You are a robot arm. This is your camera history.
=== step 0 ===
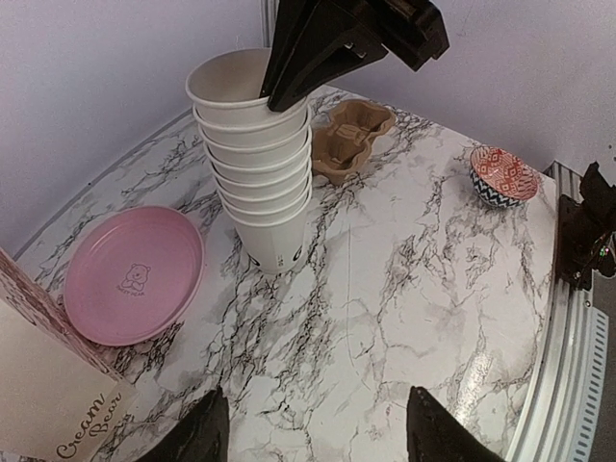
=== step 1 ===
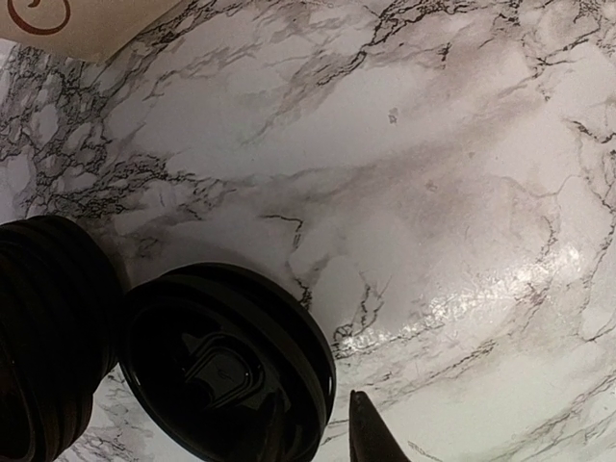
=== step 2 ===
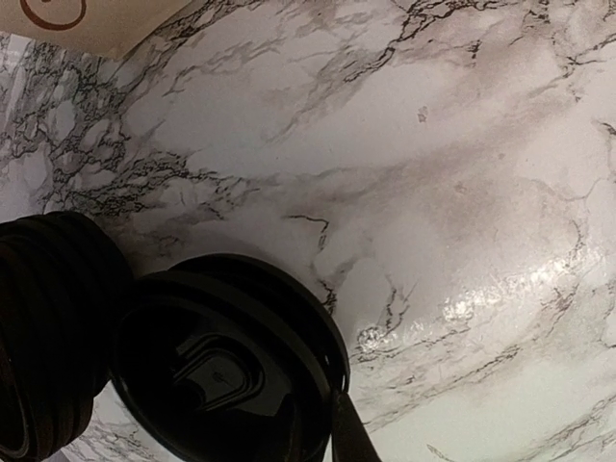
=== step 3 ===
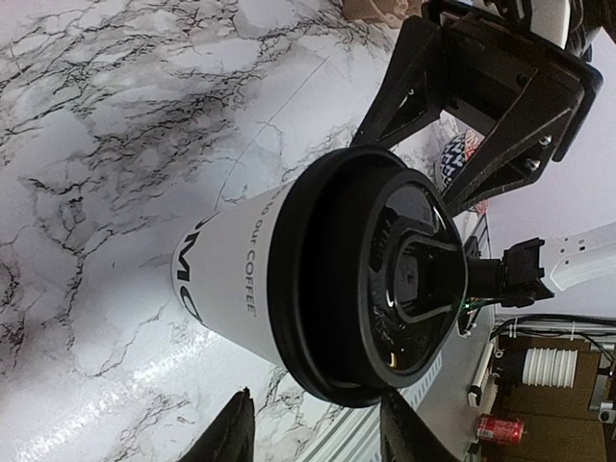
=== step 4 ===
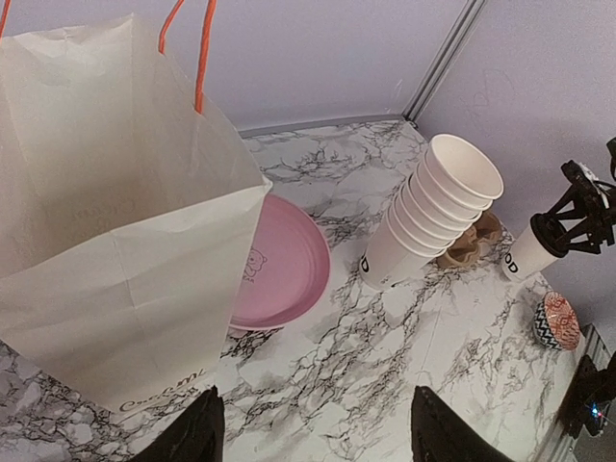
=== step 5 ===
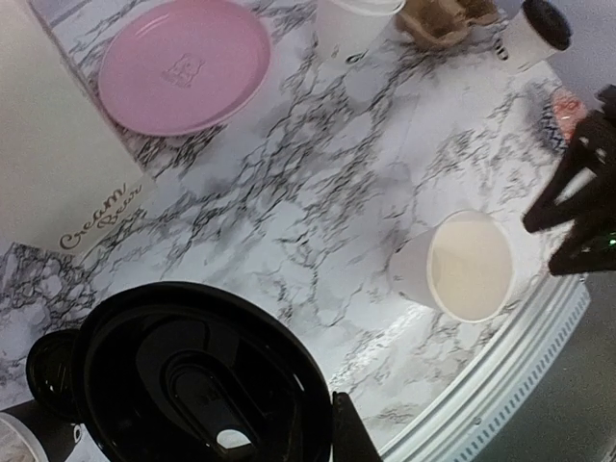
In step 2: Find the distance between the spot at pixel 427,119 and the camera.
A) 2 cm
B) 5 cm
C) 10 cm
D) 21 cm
C
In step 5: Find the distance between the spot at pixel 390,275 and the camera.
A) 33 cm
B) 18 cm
A
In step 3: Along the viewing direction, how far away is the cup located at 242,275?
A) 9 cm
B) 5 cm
A
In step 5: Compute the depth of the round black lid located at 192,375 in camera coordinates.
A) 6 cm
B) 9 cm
B
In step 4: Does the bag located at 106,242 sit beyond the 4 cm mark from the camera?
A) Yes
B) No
A
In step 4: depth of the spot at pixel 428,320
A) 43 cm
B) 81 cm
A
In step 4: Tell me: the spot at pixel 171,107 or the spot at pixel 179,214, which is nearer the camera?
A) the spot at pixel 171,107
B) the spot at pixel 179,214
B
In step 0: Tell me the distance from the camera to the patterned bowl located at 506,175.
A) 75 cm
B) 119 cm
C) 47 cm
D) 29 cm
C
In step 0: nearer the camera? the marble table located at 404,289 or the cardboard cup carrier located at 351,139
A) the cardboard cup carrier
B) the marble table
B
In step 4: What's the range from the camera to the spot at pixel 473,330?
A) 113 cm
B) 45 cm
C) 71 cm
B
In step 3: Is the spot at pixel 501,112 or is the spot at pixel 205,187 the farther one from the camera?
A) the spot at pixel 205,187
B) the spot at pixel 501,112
A
